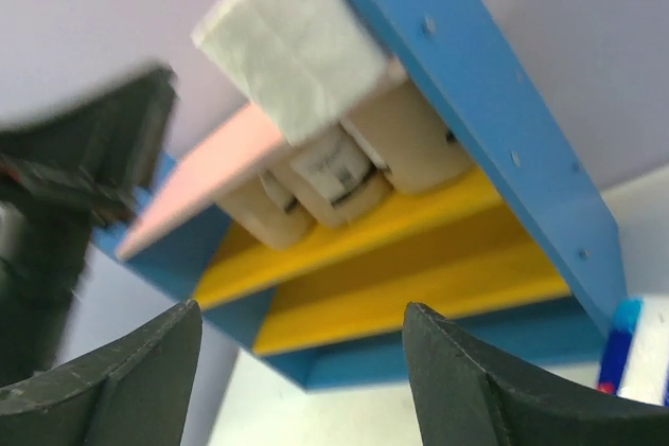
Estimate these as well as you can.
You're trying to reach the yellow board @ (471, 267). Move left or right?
right

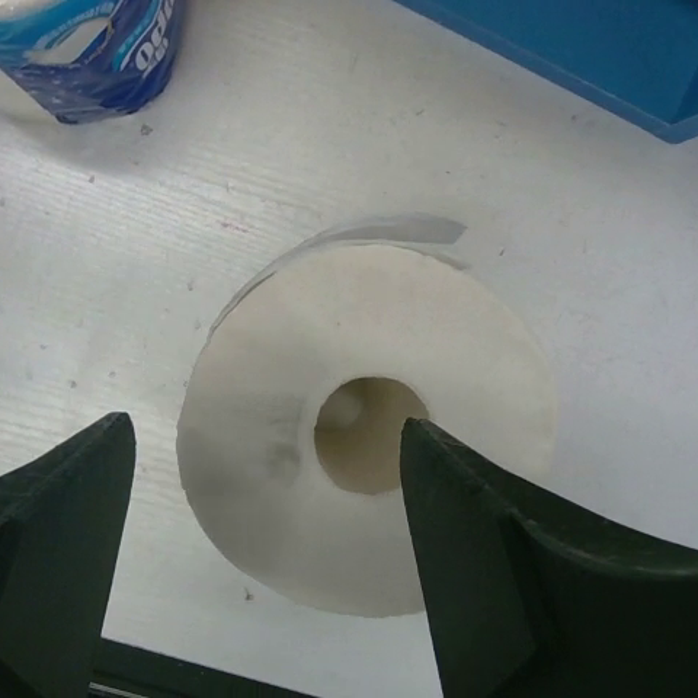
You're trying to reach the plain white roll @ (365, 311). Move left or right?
right

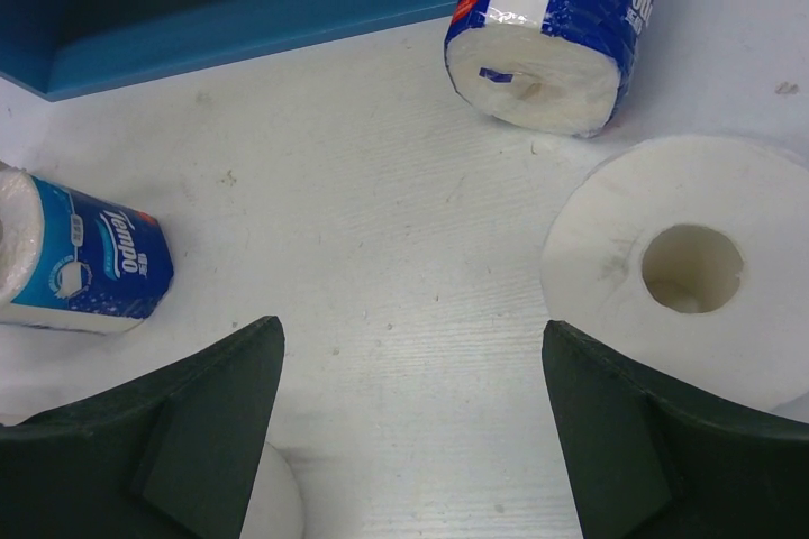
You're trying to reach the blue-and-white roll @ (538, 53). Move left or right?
right

